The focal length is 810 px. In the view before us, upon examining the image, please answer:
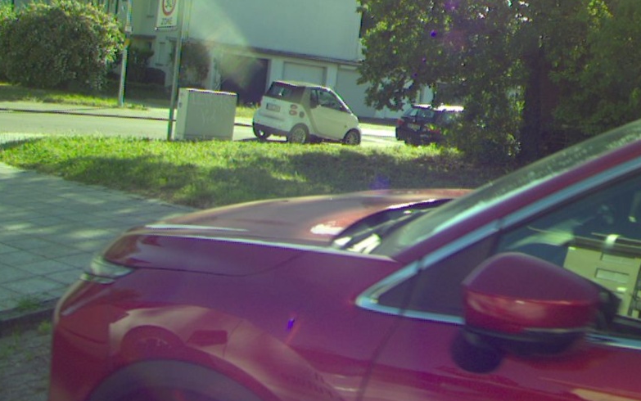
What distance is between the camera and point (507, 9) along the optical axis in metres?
12.4

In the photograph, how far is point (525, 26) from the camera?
14.5 m

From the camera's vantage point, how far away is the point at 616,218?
5.51ft

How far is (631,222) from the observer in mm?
1667

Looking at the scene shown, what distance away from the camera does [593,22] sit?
512 inches

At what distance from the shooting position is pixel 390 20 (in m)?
15.3

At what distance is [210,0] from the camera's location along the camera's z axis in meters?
40.7

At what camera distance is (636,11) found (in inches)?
372
